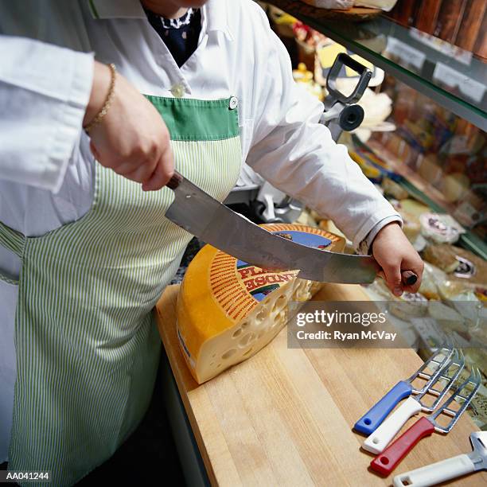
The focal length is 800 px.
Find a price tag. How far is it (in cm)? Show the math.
Pixel: (459, 82)
Endpoints: (434, 68), (483, 95)
Size in the image = sqrt((483 - 434)^2 + (95 - 68)^2) = 56 px
Real size ≈ 9.2 cm
Distance from the camera = focal length * real size / size in the image = 800 * 9.2 / 56 = 131.4 cm
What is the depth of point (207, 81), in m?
1.129
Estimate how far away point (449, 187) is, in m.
1.758
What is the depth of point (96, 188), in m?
1.046
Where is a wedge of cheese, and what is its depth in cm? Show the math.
Pixel: (239, 303)
Endpoints: (183, 352), (321, 230)
Size in the image = sqrt((321 - 183)^2 + (352 - 230)^2) = 184 px
Real size ≈ 29.1 cm
Distance from the camera = focal length * real size / size in the image = 800 * 29.1 / 184 = 126.5 cm
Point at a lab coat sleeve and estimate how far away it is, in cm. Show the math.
Pixel: (306, 148)
Endpoints: (260, 14), (362, 239)
Size in the image = sqrt((362 - 260)^2 + (239 - 14)^2) = 247 px
Real size ≈ 41.2 cm
Distance from the camera = focal length * real size / size in the image = 800 * 41.2 / 247 = 133.4 cm
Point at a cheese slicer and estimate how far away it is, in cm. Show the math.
Pixel: (262, 240)
Endpoints: (172, 204), (413, 283)
Size in the image = sqrt((413 - 172)^2 + (283 - 204)^2) = 254 px
Real size ≈ 37.7 cm
Distance from the camera = focal length * real size / size in the image = 800 * 37.7 / 254 = 118.7 cm
